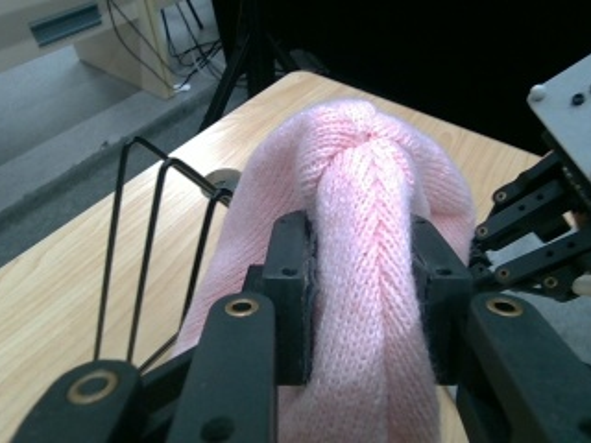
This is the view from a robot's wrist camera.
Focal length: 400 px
The pink knit hat @ (361,194) is at a depth of 90 mm.
Point (580,239) is at a depth of 182 mm.
Point (486,279) is at a depth of 209 mm.
Point (161,257) is at a depth of 363 mm.
Point (248,362) is at a depth of 58 mm.
Point (338,383) is at a depth of 74 mm.
